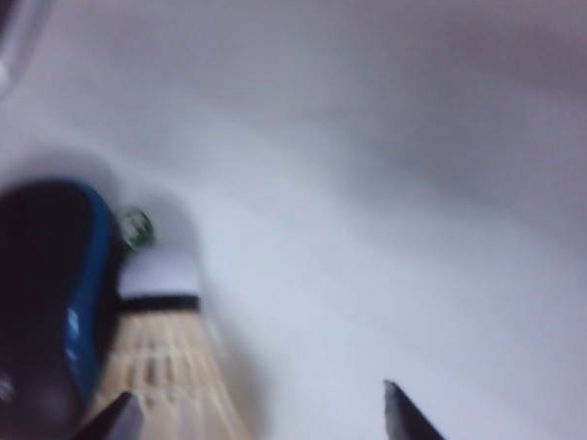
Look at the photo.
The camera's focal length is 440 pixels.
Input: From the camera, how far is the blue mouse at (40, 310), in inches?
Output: Roughly 5.6 in
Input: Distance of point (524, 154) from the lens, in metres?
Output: Roughly 0.141 m
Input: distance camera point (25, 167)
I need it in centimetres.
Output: Roughly 18.0 cm
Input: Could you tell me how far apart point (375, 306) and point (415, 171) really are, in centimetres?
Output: Roughly 4.8 cm
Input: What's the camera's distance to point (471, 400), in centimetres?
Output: Roughly 14.7 cm
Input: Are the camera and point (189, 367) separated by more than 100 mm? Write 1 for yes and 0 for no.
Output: 1
